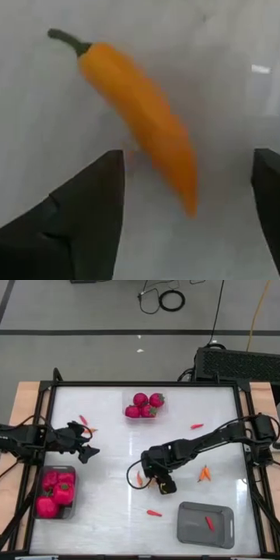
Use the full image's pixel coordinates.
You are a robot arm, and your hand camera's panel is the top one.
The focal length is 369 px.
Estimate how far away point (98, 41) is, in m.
0.11
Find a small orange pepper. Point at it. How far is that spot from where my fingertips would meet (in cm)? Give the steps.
Where the fingertips would meet: at (190, 166), depth ≈ 10.9 cm
Small orange pepper: at (142, 114), depth ≈ 10.1 cm
Forward = object depth - fingertip depth = 10.1 - 10.9 = -0.8 cm
Right of the fingertips ≈ -1.4 cm
Down from the fingertips ≈ -1.5 cm
Distance = sqrt(forward^2 + right^2 + down^2) = sqrt((-0.8)^2 + (-1.4)^2 + (-1.5)^2) = 2.2 cm
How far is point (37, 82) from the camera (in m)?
0.12
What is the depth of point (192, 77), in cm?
11.1
